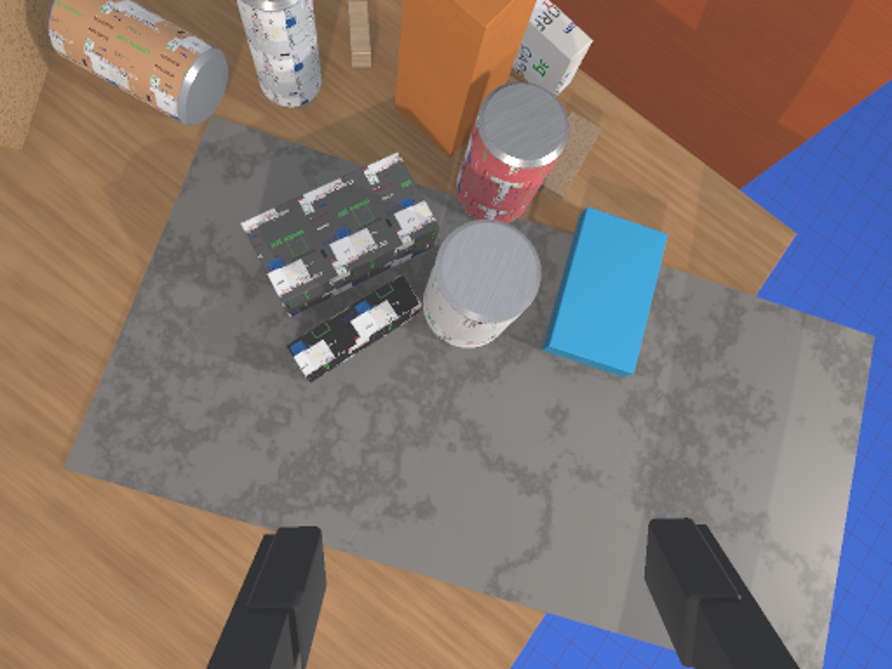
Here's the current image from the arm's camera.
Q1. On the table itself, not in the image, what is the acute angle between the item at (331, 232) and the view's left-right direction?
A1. 29°

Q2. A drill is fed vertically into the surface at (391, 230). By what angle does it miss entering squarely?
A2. 0°

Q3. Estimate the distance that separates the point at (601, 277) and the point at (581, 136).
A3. 13.3 cm

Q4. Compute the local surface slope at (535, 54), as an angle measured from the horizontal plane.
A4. 90°

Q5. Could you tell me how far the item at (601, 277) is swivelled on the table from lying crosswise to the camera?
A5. 73°

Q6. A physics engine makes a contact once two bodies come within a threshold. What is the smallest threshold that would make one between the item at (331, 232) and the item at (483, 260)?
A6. 2.0 cm

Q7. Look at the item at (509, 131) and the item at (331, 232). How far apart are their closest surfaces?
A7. 3.9 cm

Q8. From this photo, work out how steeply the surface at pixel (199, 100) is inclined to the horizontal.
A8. 90°

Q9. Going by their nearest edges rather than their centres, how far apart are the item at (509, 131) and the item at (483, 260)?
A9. 3.7 cm

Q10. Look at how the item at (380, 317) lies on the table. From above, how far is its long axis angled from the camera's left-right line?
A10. 34°

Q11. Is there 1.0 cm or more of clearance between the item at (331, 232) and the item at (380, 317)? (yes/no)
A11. Yes

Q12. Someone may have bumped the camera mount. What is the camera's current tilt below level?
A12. 77°

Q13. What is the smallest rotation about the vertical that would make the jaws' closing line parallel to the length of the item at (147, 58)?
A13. 30°

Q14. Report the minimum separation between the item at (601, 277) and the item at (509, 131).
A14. 4.7 cm

